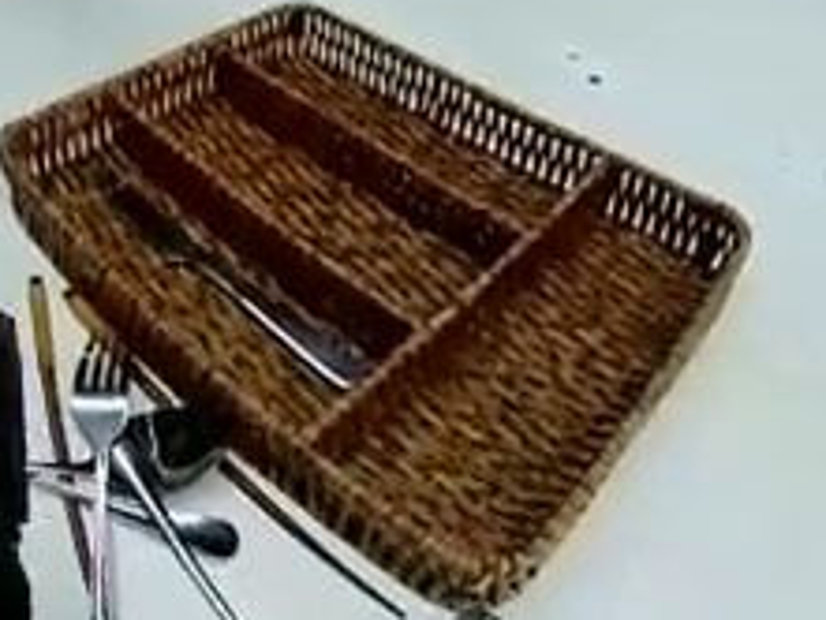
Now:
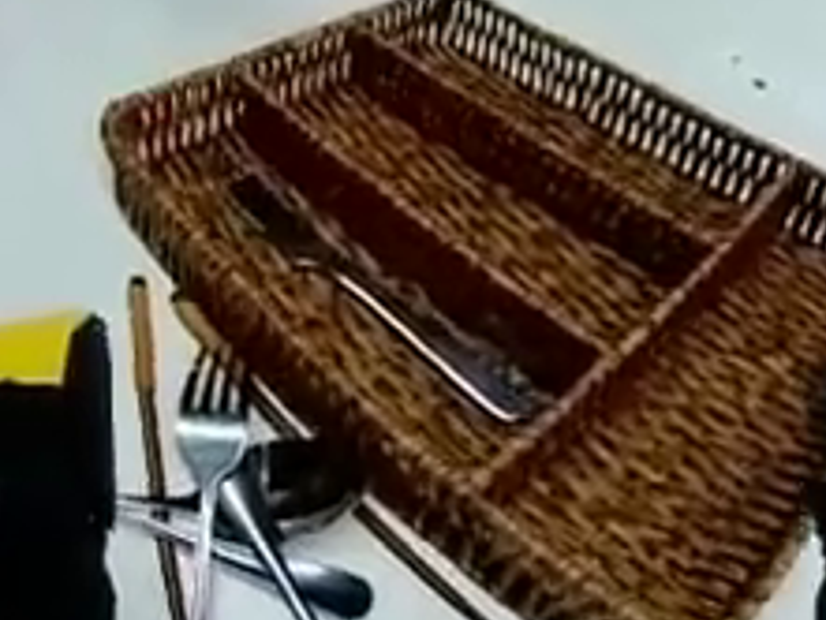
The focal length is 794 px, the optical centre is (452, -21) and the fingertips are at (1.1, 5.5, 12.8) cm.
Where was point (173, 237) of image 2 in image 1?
[61, 242]
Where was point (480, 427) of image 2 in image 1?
[323, 394]
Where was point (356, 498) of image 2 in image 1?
[220, 456]
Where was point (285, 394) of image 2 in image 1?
[160, 371]
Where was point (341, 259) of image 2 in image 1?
[206, 254]
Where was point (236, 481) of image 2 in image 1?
[123, 445]
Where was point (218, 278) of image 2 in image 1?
[98, 276]
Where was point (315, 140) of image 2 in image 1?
[179, 151]
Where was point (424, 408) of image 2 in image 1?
[276, 380]
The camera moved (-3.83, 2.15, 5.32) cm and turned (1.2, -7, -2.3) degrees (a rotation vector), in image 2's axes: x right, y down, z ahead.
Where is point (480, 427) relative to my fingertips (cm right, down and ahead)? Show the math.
In image 1: (323, 394)
Lens distortion: too large to triangulate
Depth ≈ 27.7 cm
Right of the camera ≈ 1.1 cm
Down from the camera ≈ 17.7 cm
Offset = (right, down, depth) − fingertips = (1.1, 17.7, 27.7) − (1.1, 5.5, 12.8) = (0.0, 12.2, 14.9) cm
Between the fingers? no
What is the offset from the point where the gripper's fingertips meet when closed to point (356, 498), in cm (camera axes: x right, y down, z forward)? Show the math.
In image 1: (220, 456)
Lens distortion: too large to triangulate
Depth ≈ 23.2 cm
Right of the camera ≈ -3.4 cm
Down from the camera ≈ 18.1 cm
Offset = (right, down, depth) − fingertips = (-3.4, 18.1, 23.2) − (1.1, 5.5, 12.8) = (-4.5, 12.6, 10.4) cm
Between the fingers? no
